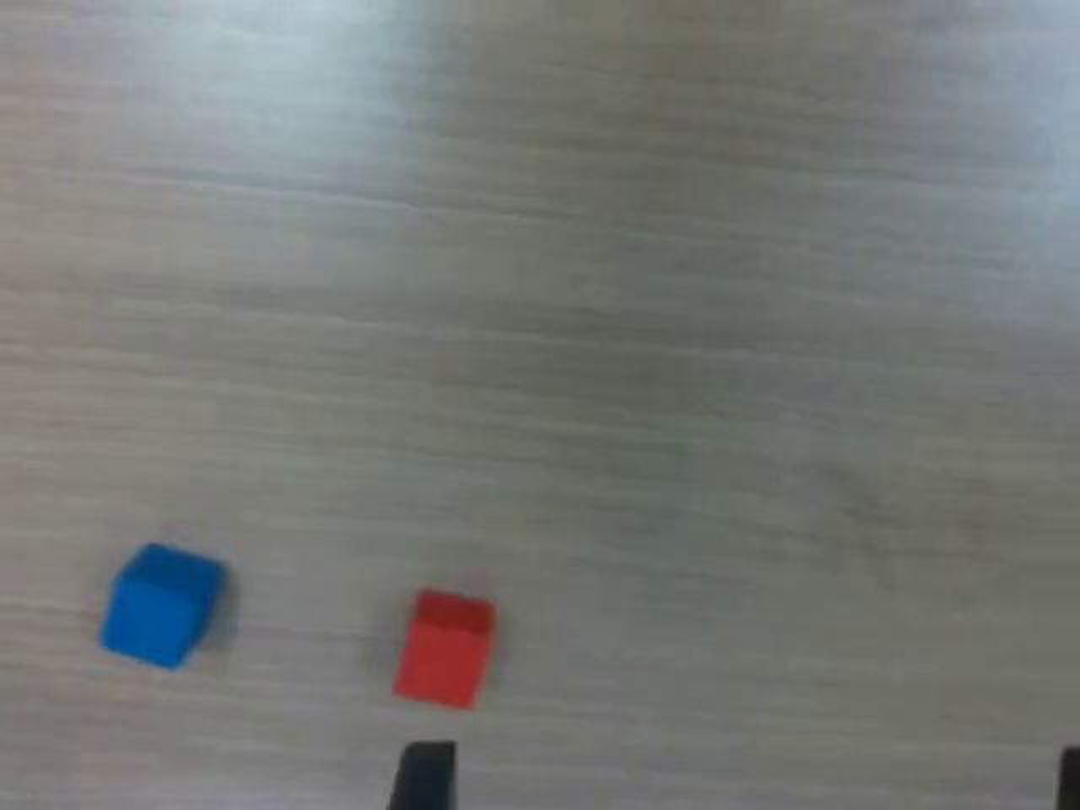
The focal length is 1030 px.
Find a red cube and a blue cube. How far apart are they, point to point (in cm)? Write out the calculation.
Red cube: at (444, 662), depth ~ 31.5 cm
Blue cube: at (166, 591), depth ~ 31.2 cm
Difference across the image ~ 8.6 cm
Depth difference = 31.5 - 31.2 = 0.3 cm
Distance = sqrt(difference across the image**2 + depth difference**2) = sqrt(8.6**2 + 0.3**2) = 8.6 cm
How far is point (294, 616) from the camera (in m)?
0.341
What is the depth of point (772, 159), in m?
0.308
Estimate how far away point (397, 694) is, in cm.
31.9
